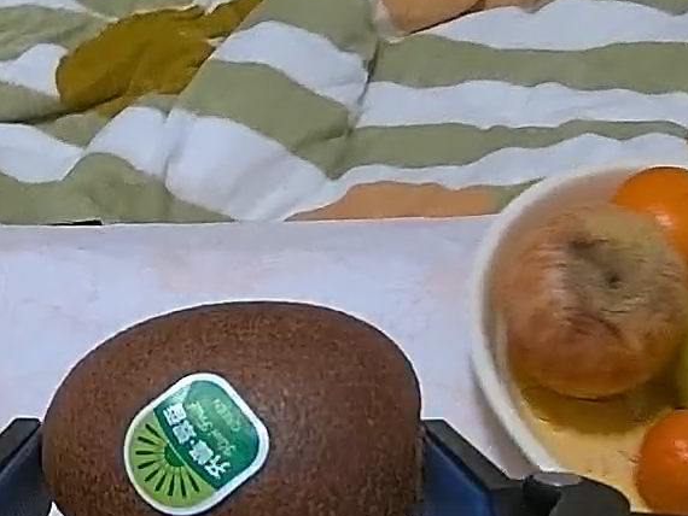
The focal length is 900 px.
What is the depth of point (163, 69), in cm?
77.8
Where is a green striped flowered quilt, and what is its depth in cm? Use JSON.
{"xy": [164, 25], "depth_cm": 82.7}
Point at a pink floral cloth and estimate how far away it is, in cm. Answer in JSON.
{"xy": [200, 279], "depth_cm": 39.1}
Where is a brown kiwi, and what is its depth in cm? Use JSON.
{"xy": [231, 459], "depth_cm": 11.2}
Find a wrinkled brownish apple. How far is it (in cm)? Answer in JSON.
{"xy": [599, 315], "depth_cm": 28.6}
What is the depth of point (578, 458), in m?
0.307
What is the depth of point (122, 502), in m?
0.116
